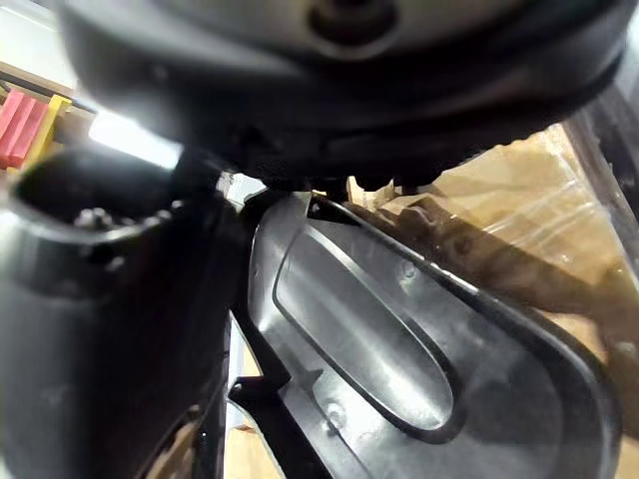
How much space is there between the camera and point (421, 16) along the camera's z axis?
0.143ft

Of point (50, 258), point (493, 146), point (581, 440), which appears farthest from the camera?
point (581, 440)

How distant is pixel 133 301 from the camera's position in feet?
0.151

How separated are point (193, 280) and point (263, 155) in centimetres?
2.8

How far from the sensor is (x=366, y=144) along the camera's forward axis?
0.061m

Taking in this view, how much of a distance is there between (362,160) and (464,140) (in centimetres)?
2.1

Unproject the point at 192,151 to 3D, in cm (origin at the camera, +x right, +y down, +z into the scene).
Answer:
(-2.6, -1.9, 5.8)

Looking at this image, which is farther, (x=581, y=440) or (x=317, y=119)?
(x=581, y=440)

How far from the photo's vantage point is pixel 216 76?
0.156 ft

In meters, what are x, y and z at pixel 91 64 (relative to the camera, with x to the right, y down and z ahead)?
(-0.037, -0.029, 0.047)

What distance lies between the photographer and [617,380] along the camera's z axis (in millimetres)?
102

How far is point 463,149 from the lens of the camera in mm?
65

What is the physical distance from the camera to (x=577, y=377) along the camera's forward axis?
0.331 ft

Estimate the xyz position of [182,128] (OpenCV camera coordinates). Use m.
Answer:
(-0.026, -0.022, 0.055)

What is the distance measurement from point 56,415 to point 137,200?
0.116 ft

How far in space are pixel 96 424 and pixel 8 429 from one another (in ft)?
0.042

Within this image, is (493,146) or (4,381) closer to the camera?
(4,381)

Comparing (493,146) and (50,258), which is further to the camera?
(493,146)

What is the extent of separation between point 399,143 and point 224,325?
0.054 metres

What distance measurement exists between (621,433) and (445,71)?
0.129m

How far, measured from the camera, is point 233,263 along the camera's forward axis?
6.6cm

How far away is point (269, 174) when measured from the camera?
71mm

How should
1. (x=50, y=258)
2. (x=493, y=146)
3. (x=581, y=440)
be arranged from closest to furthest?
(x=50, y=258), (x=493, y=146), (x=581, y=440)
